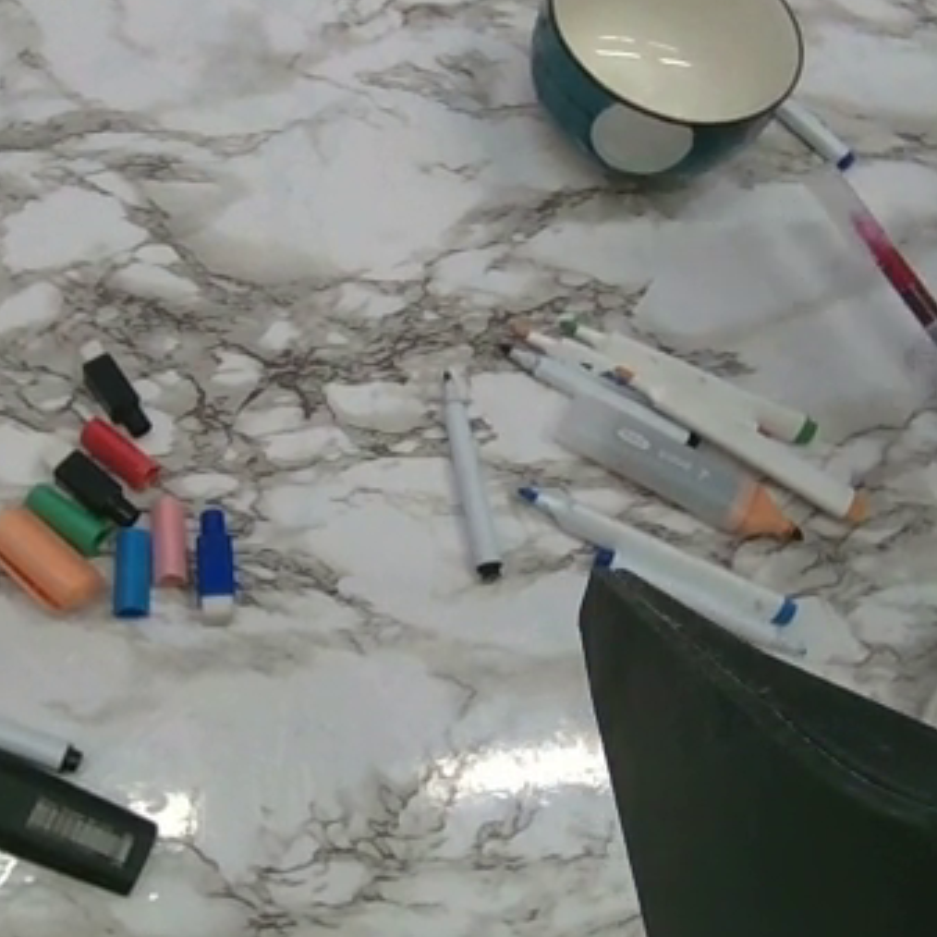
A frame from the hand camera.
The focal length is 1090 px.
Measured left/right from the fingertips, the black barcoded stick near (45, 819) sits 8.0 cm left.
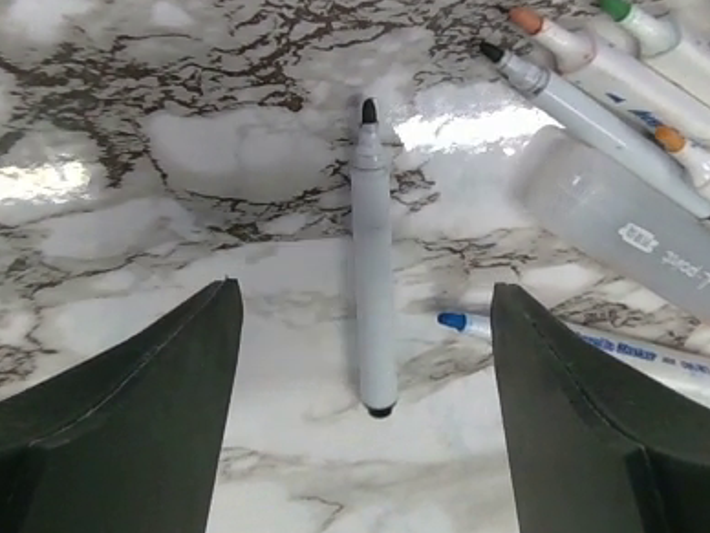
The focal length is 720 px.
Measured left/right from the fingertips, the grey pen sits 0.1 cm right.
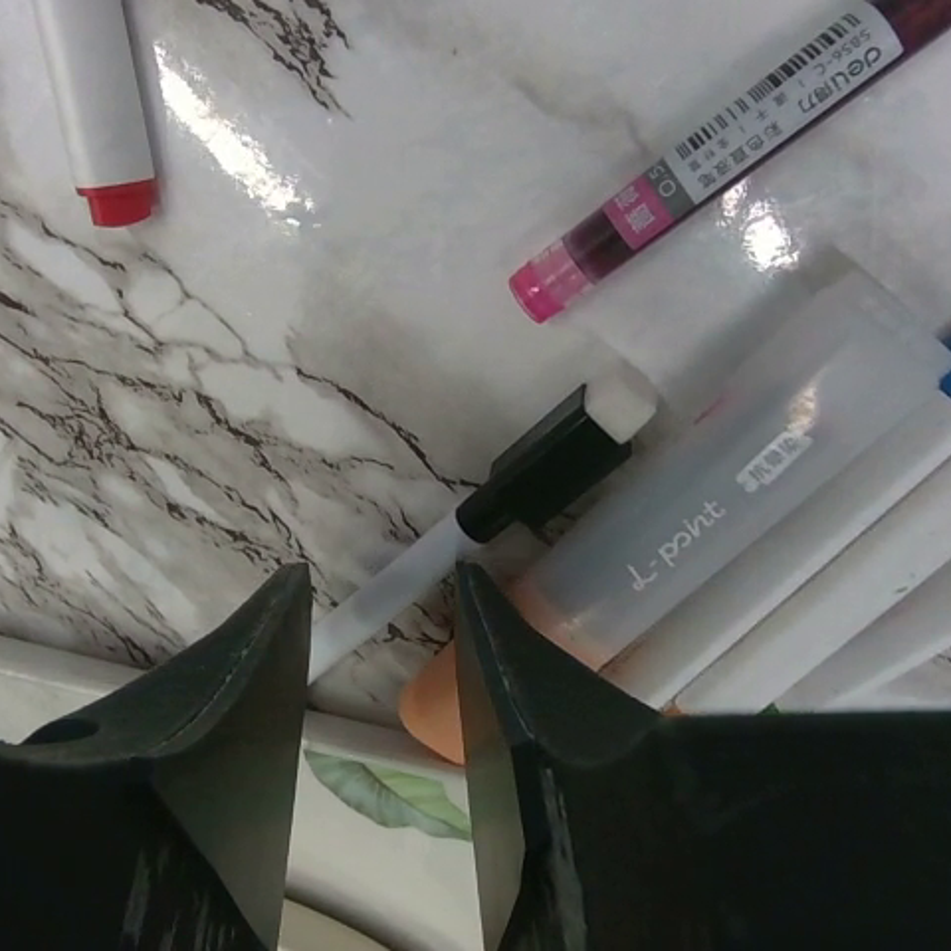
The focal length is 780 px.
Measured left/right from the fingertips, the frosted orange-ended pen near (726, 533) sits 5.9 cm right.
